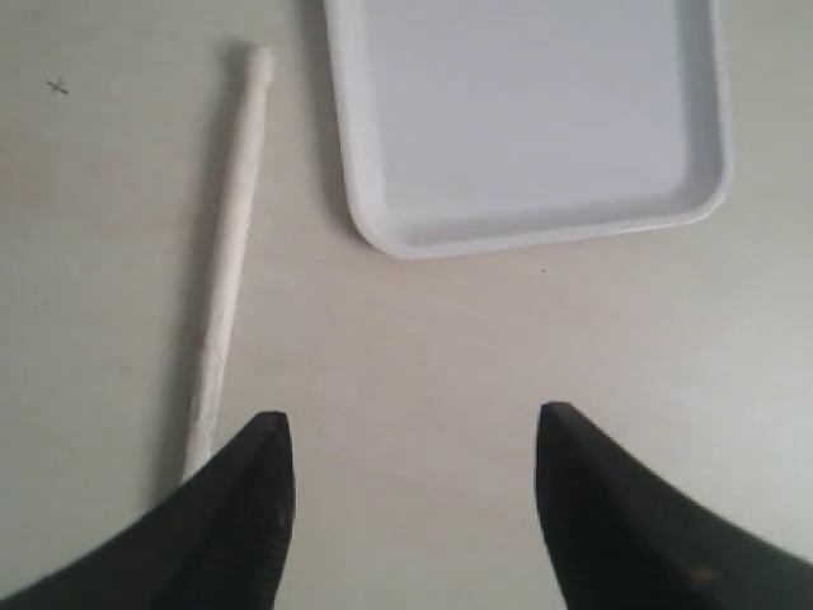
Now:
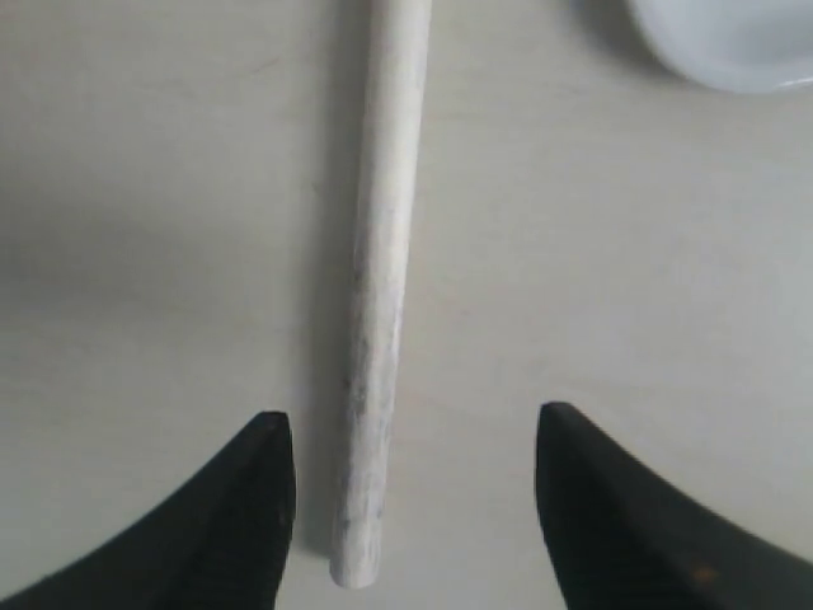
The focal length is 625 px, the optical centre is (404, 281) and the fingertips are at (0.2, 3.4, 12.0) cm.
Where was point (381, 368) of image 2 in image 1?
[210, 394]
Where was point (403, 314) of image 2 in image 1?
[225, 364]
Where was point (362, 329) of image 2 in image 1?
[201, 370]
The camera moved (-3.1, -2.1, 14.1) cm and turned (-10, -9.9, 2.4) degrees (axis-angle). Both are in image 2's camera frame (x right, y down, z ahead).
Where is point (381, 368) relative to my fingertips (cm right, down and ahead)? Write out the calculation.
Same point in image 1: (210, 394)
Lens distortion: small
With the camera's turn undone = (210, 394) rotated by (10, 9.9, -2.4) degrees = (328, 287)
Parallax in y = 287 - 368 = -81 px
Pixels from centre = 287 - 281 = 6 px
Depth = (focal length * move down - pixels from centre * move ahead) / parallax = (625 * (-2.1) - 6 * 14.1) / (-81) = (-1312.5 - 84.6) / (-81) = -1397.1 / (-81) = 17.2 cm
Right of the camera = (x - centre x) * depth / focal length = (381 - 404) * 17.2 / 625 = -0.6 cm
Down from the camera = (y - centre y) * depth / focal length = (368 - 281) * 17.2 / 625 = 2.4 cm
From the fingertips = (right, down, depth) - fingertips = (-0.6, 2.4, 17.2) - (0.2, 3.4, 12.0) = (-0.8, -1.0, 5.2) cm
Between the fingers? no
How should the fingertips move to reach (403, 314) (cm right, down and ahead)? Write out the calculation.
Same point in image 1: (225, 364)
Lens distortion: small
With the camera's turn undone = (225, 364) rotated by (10, 9.9, -2.4) degrees = (340, 258)
Parallax in x = 340 - 403 = -63 px
Pixels from centre = 340 - 404 = -64 px
Depth = (focal length * move right - pixels from centre * move ahead) / parallax = (625 * (-3.1) - (-64) * 14.1) / (-63) = (-1937.5 - (-902.4)) / (-63) = -1035.1 / (-63) = 16.4 cm
Right of the camera = (x - centre x) * depth / focal length = (403 - 404) * 16.4 / 625 = 0.0 cm
Down from the camera = (y - centre y) * depth / focal length = (314 - 281) * 16.4 / 625 = 0.9 cm
From the fingertips = (right, down, depth) - fingertips = (0.0, 0.9, 16.4) - (0.2, 3.4, 12.0) = (-0.2, -2.5, 4.4) cm
Between the fingers? no
